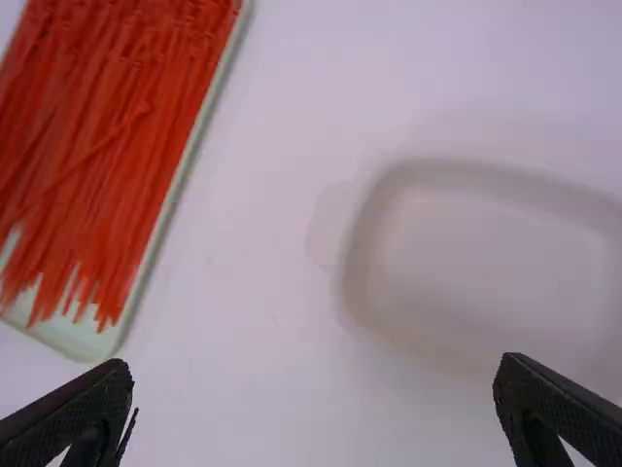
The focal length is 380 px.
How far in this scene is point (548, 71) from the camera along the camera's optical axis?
0.28 metres

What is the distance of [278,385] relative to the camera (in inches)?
11.50

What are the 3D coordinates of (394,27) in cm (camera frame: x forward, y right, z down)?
(31.8, 6.9, -17.6)

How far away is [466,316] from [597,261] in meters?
0.09

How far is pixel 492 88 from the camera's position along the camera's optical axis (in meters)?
0.29

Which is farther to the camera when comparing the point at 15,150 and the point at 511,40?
the point at 15,150

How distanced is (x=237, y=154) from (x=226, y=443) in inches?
9.27

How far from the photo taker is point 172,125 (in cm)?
34.2

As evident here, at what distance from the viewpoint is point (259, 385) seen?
0.30m

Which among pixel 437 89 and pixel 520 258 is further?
pixel 437 89

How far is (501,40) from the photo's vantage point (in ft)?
0.97

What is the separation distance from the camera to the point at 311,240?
0.999ft

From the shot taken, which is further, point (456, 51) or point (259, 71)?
point (259, 71)

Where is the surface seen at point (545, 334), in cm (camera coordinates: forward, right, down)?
(25.2, 15.6, 6.4)

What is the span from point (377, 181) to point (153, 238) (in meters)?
0.20

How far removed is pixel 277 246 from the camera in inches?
12.22

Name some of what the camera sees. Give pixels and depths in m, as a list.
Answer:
- white dish (360, 271): 0.291 m

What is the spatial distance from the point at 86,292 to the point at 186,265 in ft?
0.33
